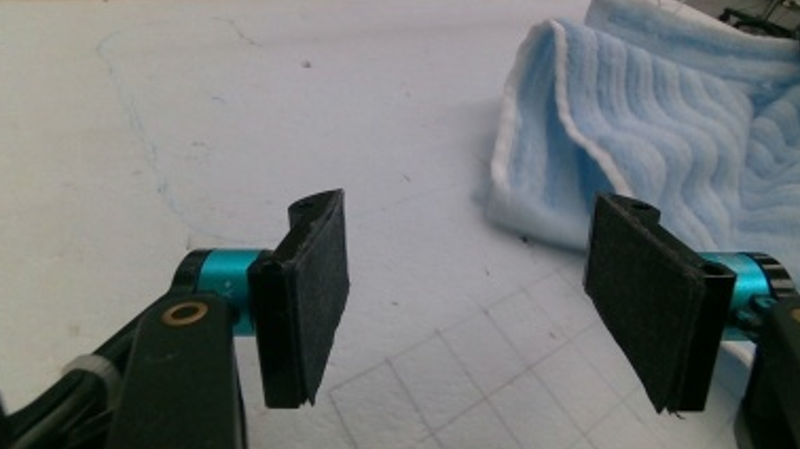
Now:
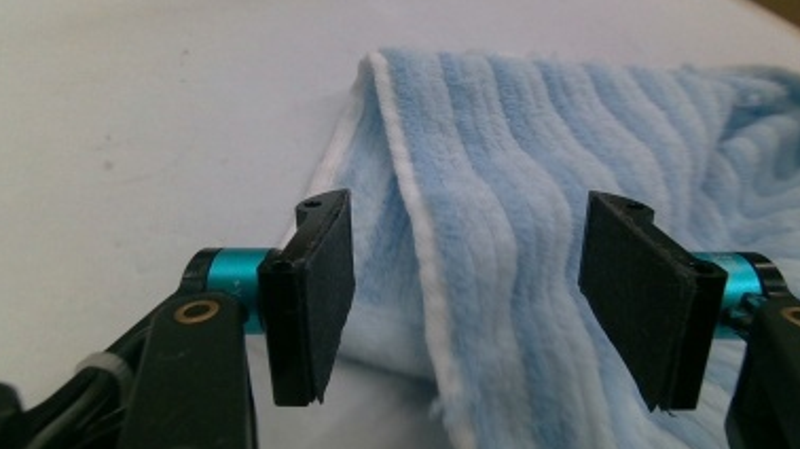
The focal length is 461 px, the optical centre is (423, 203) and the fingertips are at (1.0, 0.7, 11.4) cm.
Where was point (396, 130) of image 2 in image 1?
[563, 88]
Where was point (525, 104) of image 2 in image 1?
[639, 88]
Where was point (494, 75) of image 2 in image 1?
[626, 59]
